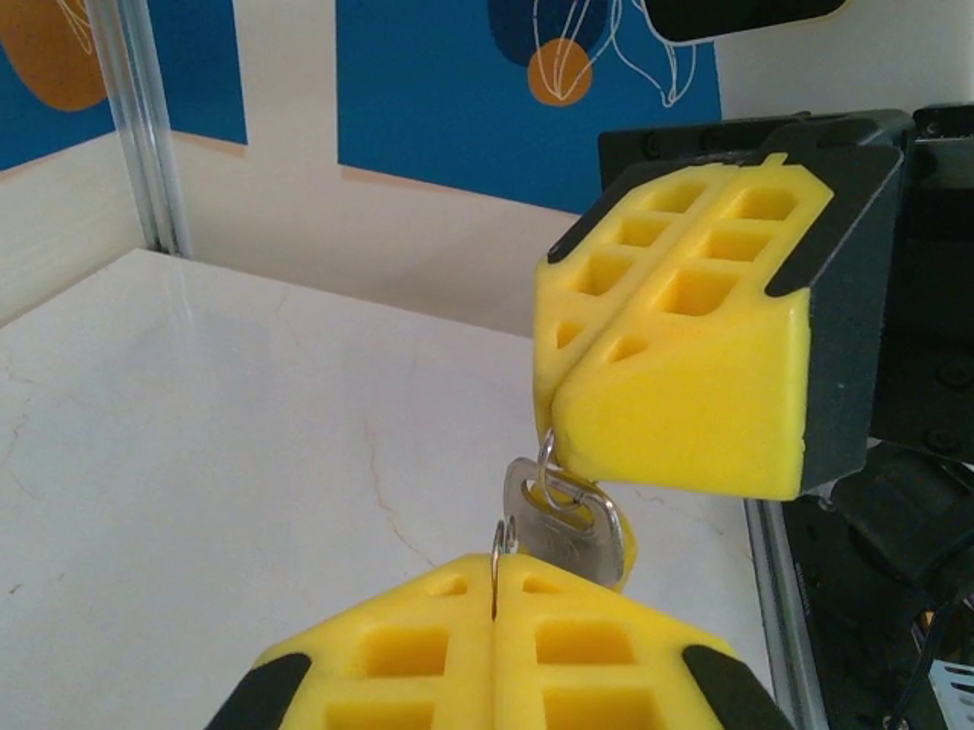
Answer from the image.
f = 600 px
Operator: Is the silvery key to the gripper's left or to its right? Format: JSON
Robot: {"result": "right"}
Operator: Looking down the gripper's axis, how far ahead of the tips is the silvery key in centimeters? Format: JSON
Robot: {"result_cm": 0.5}
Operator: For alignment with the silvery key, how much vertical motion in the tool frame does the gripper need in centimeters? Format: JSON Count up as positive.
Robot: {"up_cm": 0.6}
